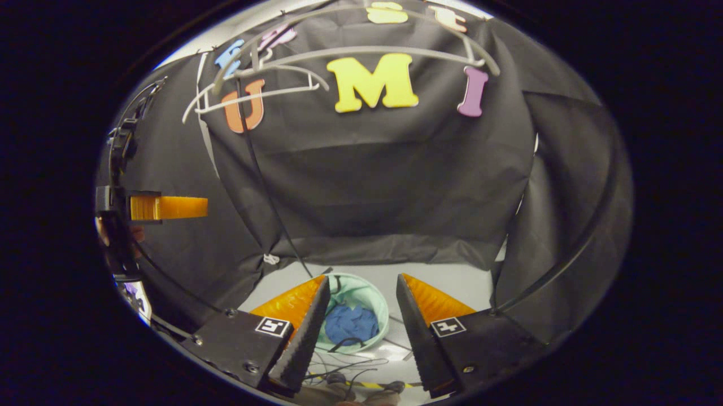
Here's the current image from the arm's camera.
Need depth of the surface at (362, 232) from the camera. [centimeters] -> From the lens, the surface at (362, 232) is about 119.1 cm away.
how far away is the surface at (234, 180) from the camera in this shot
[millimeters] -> From where the picture was taken, the surface at (234, 180) is about 685 mm away.
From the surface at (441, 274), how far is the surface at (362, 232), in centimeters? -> Measured point to point, the surface at (441, 274) and the surface at (362, 232) are 63.1 cm apart.
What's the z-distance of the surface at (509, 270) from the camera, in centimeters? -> Seen from the camera, the surface at (509, 270) lies at a depth of 63.3 cm.
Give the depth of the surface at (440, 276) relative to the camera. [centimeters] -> The surface at (440, 276) sits 102.5 cm from the camera.
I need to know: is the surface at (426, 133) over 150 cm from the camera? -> nope
